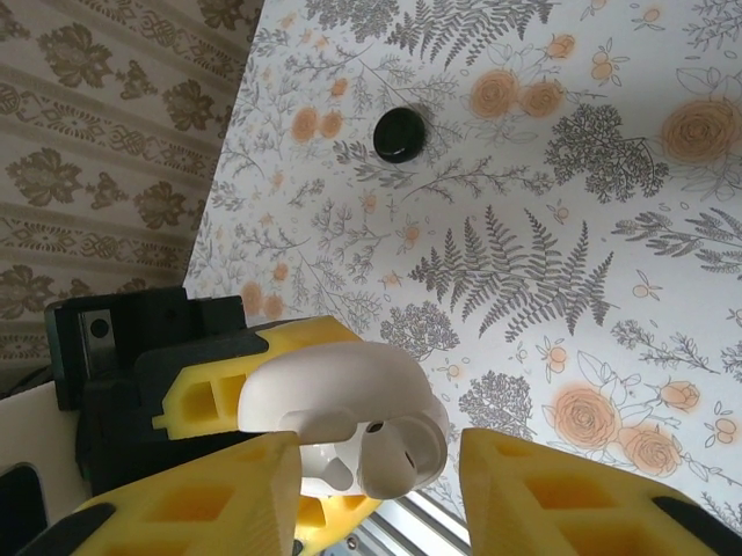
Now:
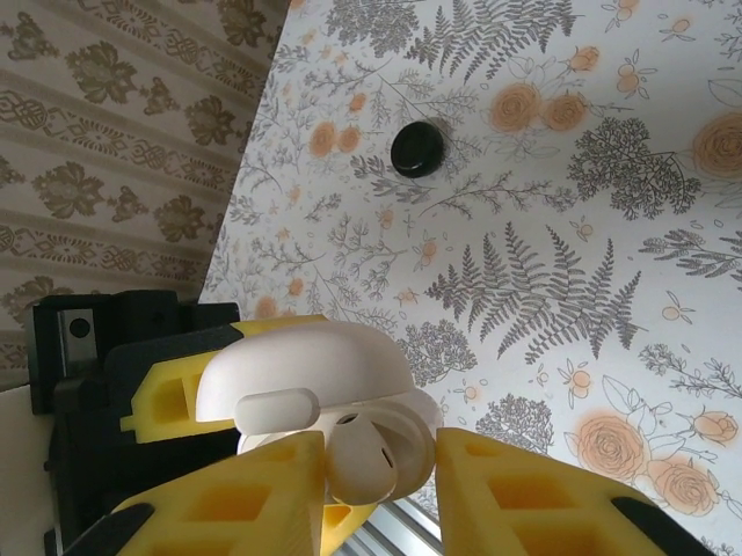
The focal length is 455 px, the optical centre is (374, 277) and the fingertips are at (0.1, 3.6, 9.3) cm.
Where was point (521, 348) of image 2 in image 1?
[501, 327]
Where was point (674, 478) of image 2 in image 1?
[642, 444]
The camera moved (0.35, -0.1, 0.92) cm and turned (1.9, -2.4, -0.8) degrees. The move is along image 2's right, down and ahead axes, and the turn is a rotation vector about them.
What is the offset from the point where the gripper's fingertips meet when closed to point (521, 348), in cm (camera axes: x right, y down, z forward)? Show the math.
Same point in image 1: (501, 327)
Lens distortion: small
Without the rotation = (501, 327) rotated by (-1.9, 2.4, 0.8) degrees = (522, 345)
Parallax in y = 345 - 348 = -3 px, too small to triangulate
Depth ≈ 32.4 cm
Right of the camera = (x - centre x) * depth / focal length = (521 - 374) * 32.4 / 455 = 10.5 cm
Down from the camera = (y - centre y) * depth / focal length = (348 - 277) * 32.4 / 455 = 5.1 cm
Offset = (right, down, depth) - fingertips = (10.5, 5.1, 32.4) - (0.1, 3.6, 9.3) = (10.4, 1.5, 23.1) cm
Between the fingers? no
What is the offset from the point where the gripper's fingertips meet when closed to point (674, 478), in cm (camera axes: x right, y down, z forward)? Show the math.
Same point in image 1: (642, 444)
Lens distortion: small
Without the rotation = (642, 444) rotated by (-1.9, 2.4, 0.8) degrees = (670, 470)
Parallax in y = 470 - 478 = -8 px, too small to triangulate
Depth ≈ 25.7 cm
Right of the camera ≈ 17.2 cm
Down from the camera ≈ 11.6 cm
Offset = (right, down, depth) - fingertips = (17.2, 11.6, 25.7) - (0.1, 3.6, 9.3) = (17.1, 8.0, 16.4) cm
Between the fingers? no
